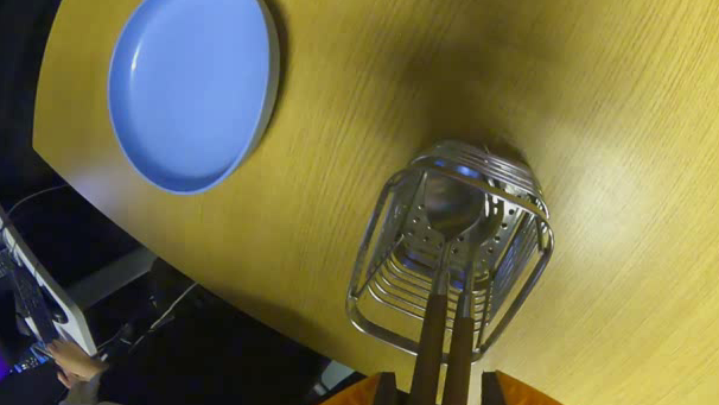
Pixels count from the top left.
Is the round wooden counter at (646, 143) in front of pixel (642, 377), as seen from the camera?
yes
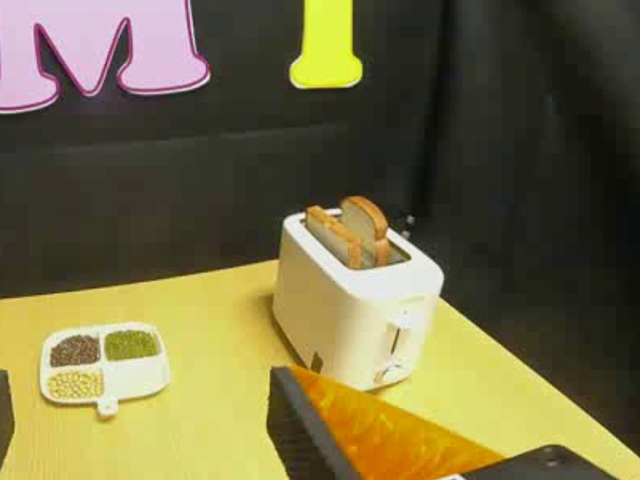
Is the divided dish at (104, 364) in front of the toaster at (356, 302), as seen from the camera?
no
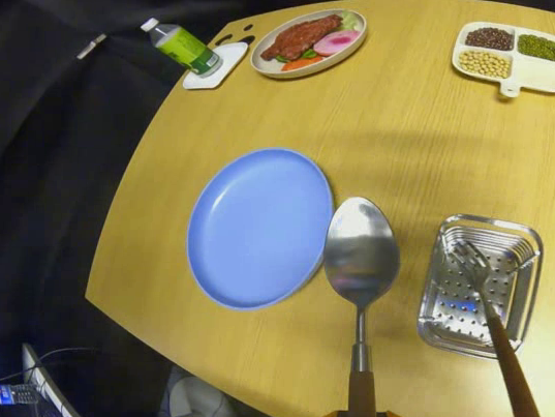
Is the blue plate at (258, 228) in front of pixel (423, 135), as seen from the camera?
no
